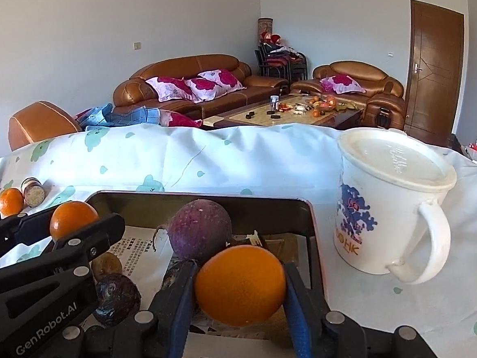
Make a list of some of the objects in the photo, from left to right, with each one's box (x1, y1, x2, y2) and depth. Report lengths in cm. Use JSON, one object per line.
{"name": "brown leather sofa", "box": [8, 101, 82, 150], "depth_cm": 98.4}
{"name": "small glass jar", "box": [21, 177, 46, 208], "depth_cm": 27.4}
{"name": "brown leather sofa", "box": [113, 54, 288, 119], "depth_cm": 217.2}
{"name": "pink floral pillow", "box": [146, 77, 195, 102], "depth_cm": 214.8}
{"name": "purple round vegetable", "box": [165, 199, 232, 263], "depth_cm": 17.0}
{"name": "pink floral pillow", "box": [185, 77, 229, 103], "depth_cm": 238.4}
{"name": "pink floral pillow", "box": [198, 69, 245, 93], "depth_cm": 272.3}
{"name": "wooden coffee table", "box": [203, 95, 362, 130], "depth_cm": 169.8}
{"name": "brown leather sofa", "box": [291, 61, 406, 130], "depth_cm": 244.6}
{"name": "pink floral pillow", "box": [320, 75, 366, 94], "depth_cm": 278.4}
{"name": "white mug", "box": [334, 128, 457, 284], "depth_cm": 13.0}

